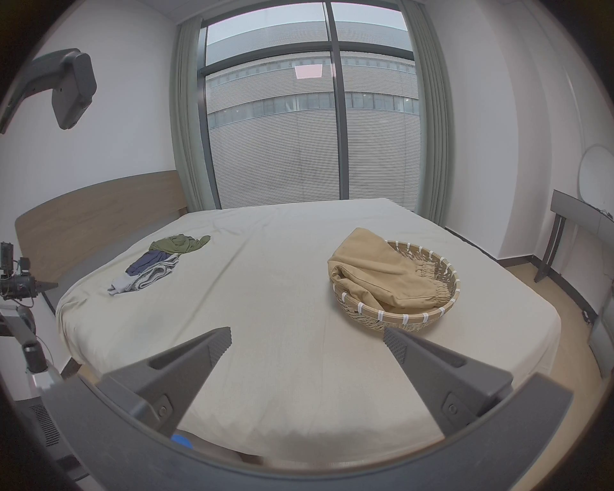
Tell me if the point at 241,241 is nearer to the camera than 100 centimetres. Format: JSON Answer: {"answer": true}
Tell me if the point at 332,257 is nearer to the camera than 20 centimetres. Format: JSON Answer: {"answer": false}
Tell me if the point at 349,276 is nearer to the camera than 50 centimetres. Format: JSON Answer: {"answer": true}
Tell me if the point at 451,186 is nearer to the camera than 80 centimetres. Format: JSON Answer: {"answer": false}
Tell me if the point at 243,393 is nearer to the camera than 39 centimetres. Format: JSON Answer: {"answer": true}
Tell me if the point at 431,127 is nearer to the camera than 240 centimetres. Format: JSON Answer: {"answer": true}
